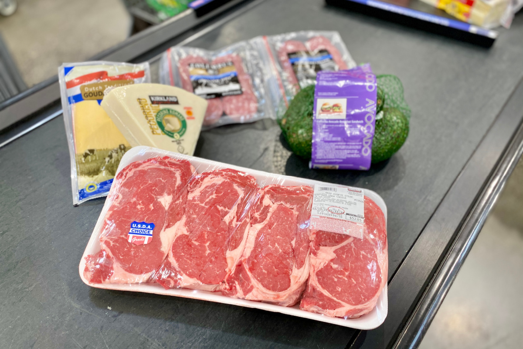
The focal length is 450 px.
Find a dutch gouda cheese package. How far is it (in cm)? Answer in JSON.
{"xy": [94, 122], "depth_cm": 66.8}
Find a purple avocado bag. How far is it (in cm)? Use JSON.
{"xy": [343, 119], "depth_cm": 63.2}
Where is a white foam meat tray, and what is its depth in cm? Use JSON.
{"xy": [217, 296], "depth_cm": 51.7}
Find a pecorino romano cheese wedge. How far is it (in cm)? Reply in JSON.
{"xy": [157, 116], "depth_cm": 66.5}
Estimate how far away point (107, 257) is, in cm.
54.1
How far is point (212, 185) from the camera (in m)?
0.575
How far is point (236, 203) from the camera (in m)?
0.563
